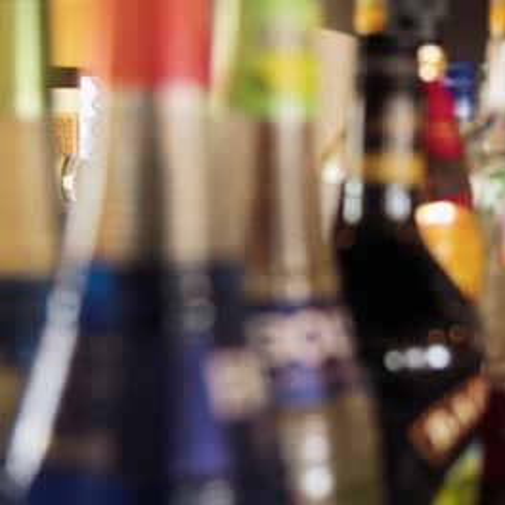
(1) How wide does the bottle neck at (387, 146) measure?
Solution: Roughly 3.2 cm.
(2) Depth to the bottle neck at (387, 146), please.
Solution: Depth: 96.3 cm.
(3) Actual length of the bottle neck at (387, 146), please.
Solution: My estimate is 9.5 cm.
